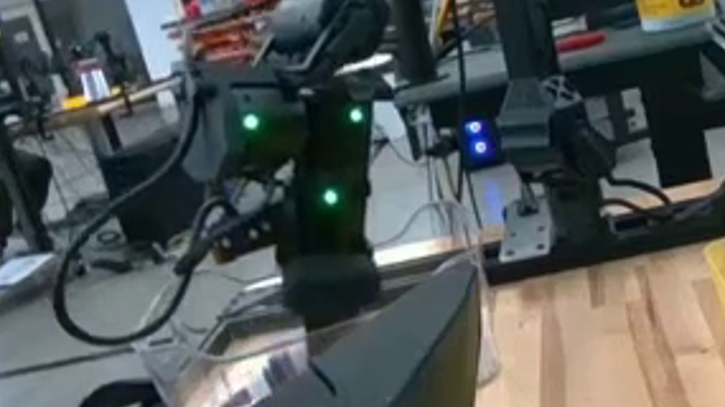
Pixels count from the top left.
lens-to-point at column 451, row 151 distance ... 122.2 centimeters
depth at the point at column 443, row 240 ... 91.4 centimeters
the point at column 639, row 192 compared to the point at column 667, row 352, nearer ... the point at column 667, row 352
3D distance between the point at column 443, row 240 and the point at column 451, row 151 ... 33.2 centimeters
the point at column 413, row 278 camera range ... 85.4 centimeters
distance from camera to the point at column 637, row 59 ... 104.3 centimeters
the point at column 532, row 141 depth from viewpoint ... 73.9 centimeters
